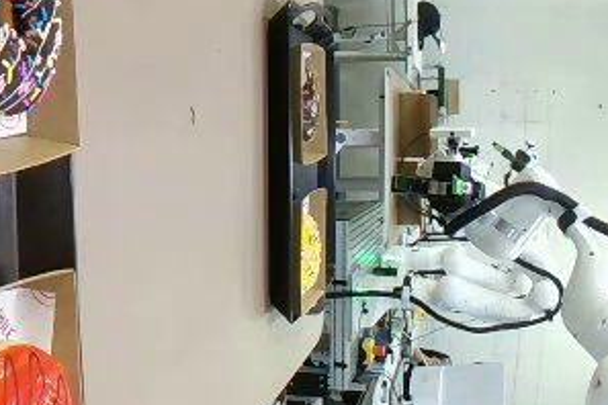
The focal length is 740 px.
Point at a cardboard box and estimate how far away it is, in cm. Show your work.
Pixel: (310, 152)
Opposite edges: (312, 46), (312, 162)
Size in the image = 162 - 46 = 116 px
Real size ≈ 15.3 cm
Distance = focal length · real size / size in the image = 740 · 15.3 / 116 = 97.6 cm
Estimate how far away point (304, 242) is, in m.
0.908
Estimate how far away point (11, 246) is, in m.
0.378
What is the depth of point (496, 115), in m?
4.351
